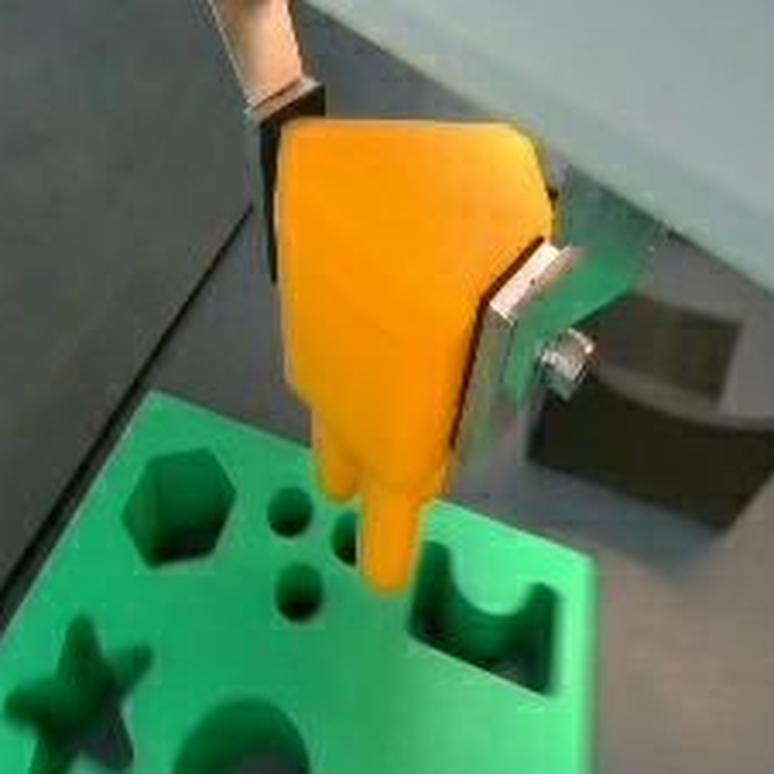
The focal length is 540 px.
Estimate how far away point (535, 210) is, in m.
0.130
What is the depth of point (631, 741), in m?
0.253
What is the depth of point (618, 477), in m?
0.316
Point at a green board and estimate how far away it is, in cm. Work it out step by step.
Pixel: (203, 607)
Opposite edges: (5, 635), (590, 635)
Size in the image = 590 - 5 = 585 px
True size ~ 24.4 cm
Distance from the camera = focal length * true size / size in the image = 540 * 24.4 / 585 = 22.5 cm
